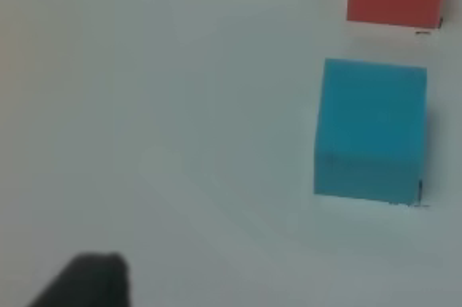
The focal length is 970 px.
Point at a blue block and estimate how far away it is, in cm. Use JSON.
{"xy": [373, 110], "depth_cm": 37.3}
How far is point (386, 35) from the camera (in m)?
0.44
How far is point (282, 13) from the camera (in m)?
0.45
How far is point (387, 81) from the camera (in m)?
0.38
